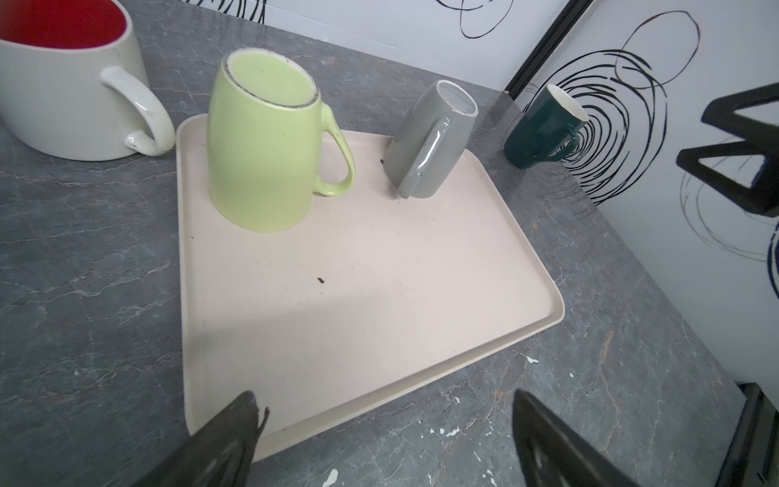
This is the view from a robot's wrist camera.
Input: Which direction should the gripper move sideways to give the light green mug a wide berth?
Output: right
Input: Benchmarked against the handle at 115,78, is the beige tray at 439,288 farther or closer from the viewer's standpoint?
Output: farther
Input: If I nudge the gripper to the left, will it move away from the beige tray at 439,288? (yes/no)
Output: yes
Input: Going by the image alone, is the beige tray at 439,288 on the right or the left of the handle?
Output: right
